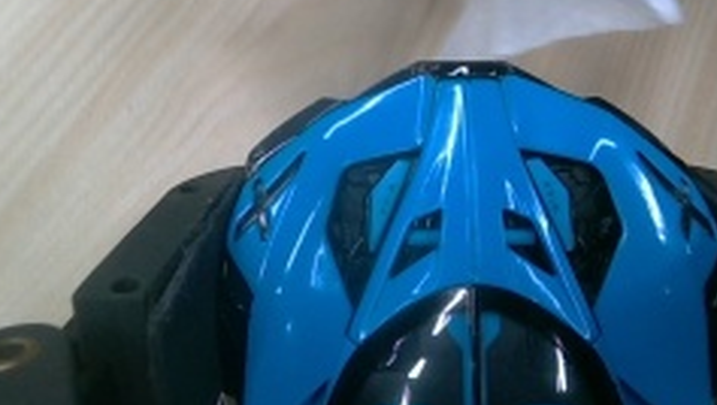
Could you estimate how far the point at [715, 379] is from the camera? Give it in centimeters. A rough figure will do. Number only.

7

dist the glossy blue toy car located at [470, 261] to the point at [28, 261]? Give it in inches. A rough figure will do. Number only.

5

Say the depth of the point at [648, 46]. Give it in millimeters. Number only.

198

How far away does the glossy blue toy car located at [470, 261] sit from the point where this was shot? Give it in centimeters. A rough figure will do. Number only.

7

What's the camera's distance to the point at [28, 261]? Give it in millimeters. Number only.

171

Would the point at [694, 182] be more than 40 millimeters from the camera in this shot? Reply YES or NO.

YES

